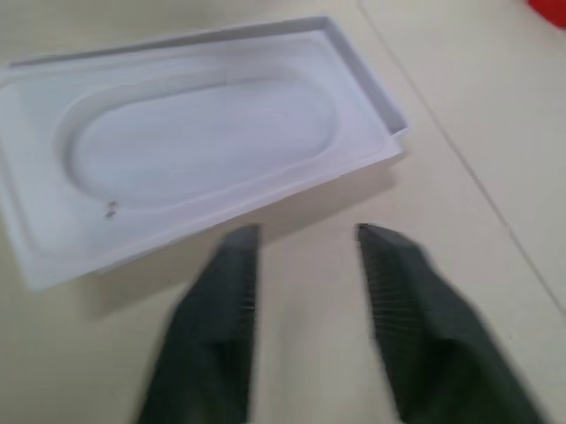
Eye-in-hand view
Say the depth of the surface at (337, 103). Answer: 20.1 centimeters
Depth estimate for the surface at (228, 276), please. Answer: 7.1 centimeters
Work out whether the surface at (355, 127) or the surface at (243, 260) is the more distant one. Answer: The surface at (355, 127)
